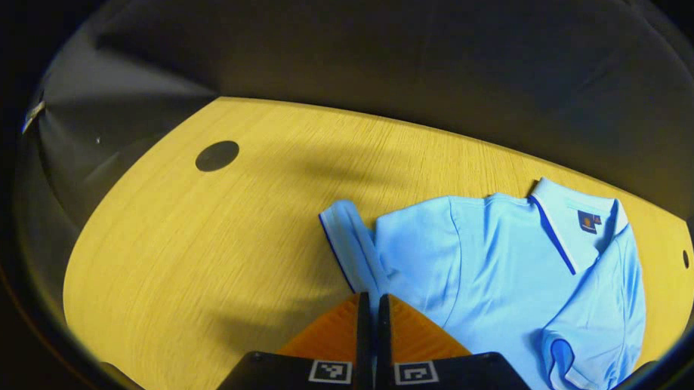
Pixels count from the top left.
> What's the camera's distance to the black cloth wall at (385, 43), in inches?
7.0 in
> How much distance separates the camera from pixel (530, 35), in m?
0.111 m
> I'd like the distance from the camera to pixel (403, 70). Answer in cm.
20.1 cm
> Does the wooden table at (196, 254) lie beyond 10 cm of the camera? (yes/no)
yes
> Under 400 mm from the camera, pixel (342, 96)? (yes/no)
yes
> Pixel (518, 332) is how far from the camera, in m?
0.119 m
